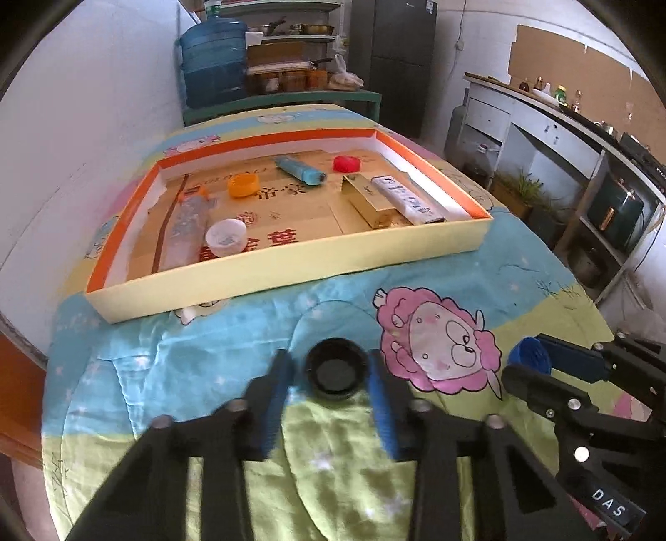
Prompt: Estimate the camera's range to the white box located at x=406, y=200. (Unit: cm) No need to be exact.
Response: 21 cm

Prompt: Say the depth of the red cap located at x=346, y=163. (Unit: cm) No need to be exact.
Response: 25 cm

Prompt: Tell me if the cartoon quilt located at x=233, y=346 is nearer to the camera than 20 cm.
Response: yes

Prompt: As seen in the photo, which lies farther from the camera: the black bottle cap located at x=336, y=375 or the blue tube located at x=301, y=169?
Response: the blue tube

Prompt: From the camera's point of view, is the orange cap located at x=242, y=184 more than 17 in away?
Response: no

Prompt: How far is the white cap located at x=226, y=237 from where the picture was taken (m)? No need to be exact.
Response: 0.17 m

